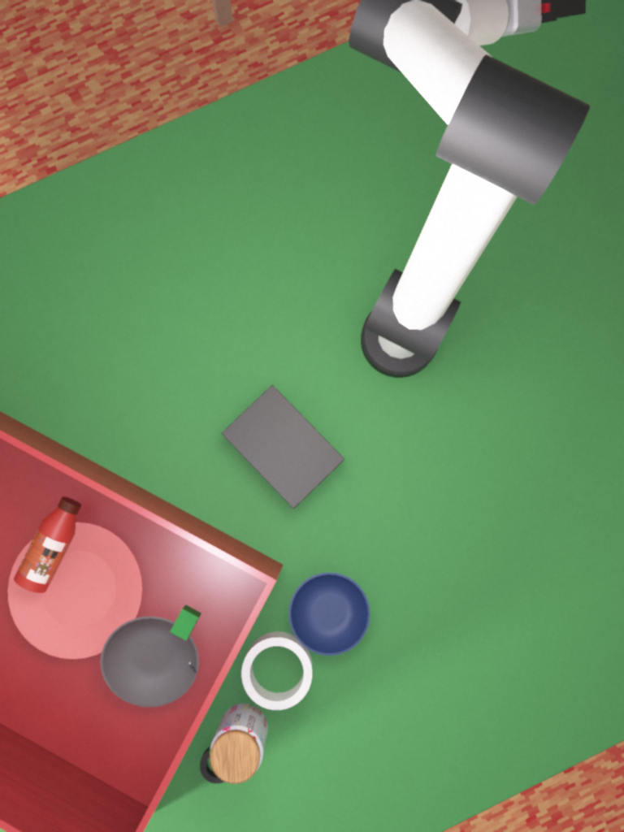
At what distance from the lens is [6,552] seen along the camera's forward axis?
1.145 m

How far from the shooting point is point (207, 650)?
3.708ft

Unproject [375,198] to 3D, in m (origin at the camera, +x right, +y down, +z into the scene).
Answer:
(0.099, -0.339, 1.204)

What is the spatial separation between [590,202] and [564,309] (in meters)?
0.176

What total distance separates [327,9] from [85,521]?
5.251ft

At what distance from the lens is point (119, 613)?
1125 mm

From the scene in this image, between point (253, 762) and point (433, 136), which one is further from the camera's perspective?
point (433, 136)

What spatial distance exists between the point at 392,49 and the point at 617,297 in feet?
1.877

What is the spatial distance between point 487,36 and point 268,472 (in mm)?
627

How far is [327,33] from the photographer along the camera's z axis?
2.070 meters

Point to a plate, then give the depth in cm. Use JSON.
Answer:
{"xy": [80, 595], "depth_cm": 113.5}

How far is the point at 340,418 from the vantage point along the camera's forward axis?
1.168 m

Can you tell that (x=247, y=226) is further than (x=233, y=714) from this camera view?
Yes

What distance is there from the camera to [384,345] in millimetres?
1113

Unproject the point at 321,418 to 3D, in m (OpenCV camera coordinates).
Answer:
(0.014, 0.004, 1.168)

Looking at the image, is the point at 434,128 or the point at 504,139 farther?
the point at 434,128

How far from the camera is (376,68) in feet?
4.024

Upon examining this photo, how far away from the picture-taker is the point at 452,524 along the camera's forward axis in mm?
1152
